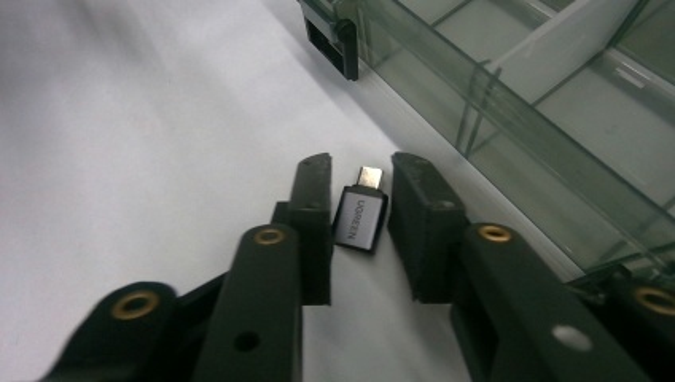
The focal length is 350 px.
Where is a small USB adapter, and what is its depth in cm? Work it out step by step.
Position in the image: (362, 209)
Edges: (341, 201), (384, 214)
Apparent size = sqrt((384 - 341)**2 + (214 - 201)**2) = 45 px
True size ~ 1.3 cm
Depth = focal length * true size / apparent size = 350 * 1.3 / 45 = 10.1 cm
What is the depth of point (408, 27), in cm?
8.5
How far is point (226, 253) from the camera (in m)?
0.11
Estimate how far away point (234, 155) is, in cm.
12.7
